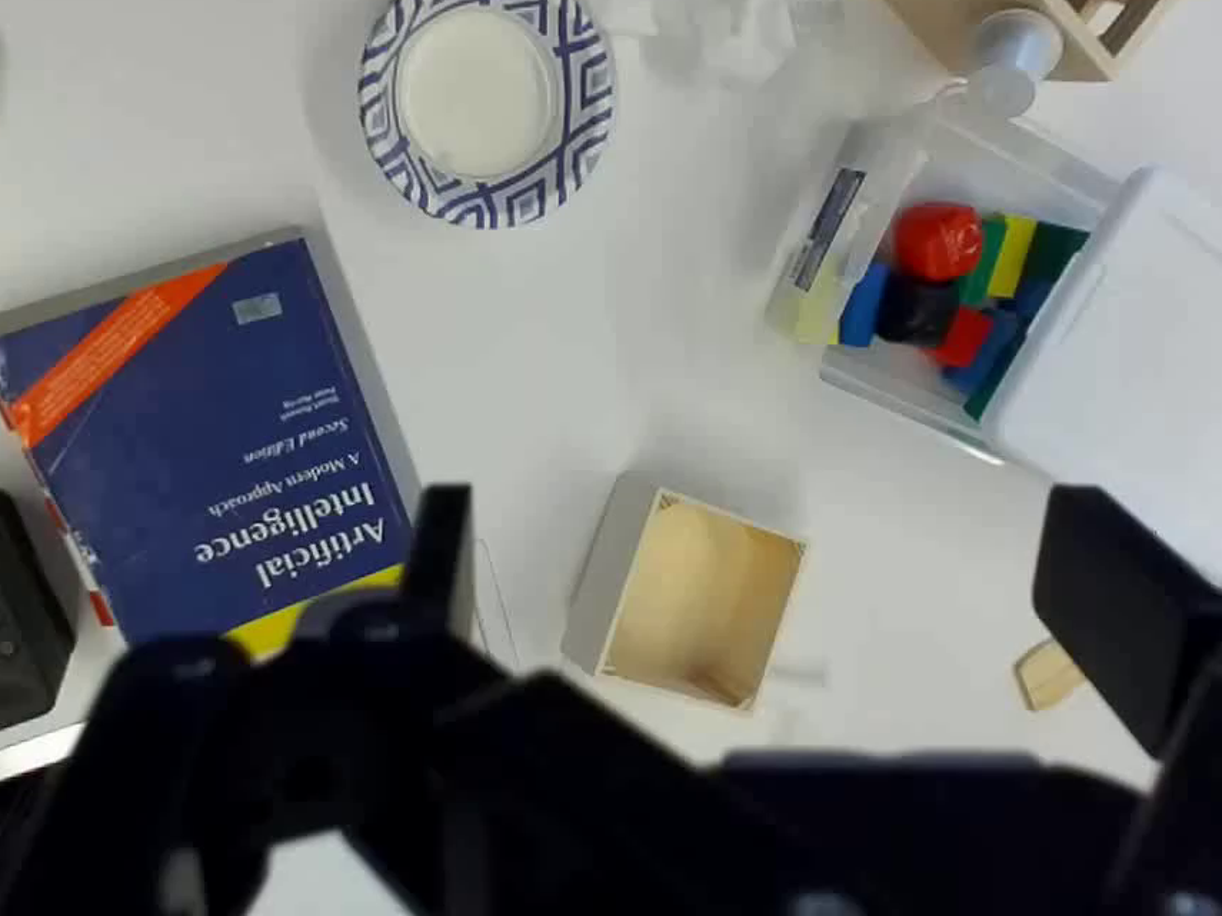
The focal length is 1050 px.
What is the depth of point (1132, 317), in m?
0.685
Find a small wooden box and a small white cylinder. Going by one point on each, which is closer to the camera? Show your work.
Small wooden box: pixel (699, 595), depth ≈ 79.6 cm
Small white cylinder: pixel (1016, 43), depth ≈ 58.1 cm
Depths: 58.1 < 79.6
Answer: small white cylinder
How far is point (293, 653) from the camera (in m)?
0.119
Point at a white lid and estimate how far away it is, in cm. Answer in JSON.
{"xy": [1191, 373], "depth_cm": 71.5}
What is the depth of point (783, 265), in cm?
74.4
